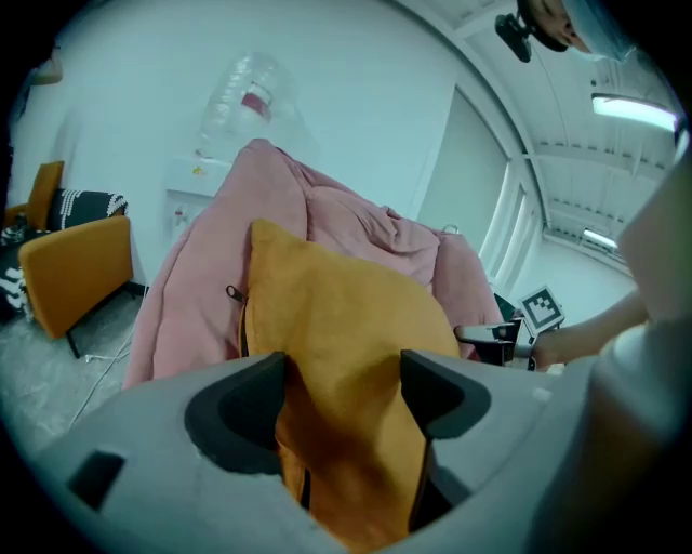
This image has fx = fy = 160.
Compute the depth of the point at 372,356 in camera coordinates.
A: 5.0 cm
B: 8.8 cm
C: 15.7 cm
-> B
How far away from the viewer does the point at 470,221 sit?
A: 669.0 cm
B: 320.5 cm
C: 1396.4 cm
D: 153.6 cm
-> D
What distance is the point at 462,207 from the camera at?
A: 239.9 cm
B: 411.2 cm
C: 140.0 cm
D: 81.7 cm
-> C
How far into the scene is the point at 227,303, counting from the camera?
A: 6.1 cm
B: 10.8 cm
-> B
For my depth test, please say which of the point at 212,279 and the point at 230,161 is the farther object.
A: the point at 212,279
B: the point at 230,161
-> B
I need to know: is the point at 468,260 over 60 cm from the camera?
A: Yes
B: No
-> B
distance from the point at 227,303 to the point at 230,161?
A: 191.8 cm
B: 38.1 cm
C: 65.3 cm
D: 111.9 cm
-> C
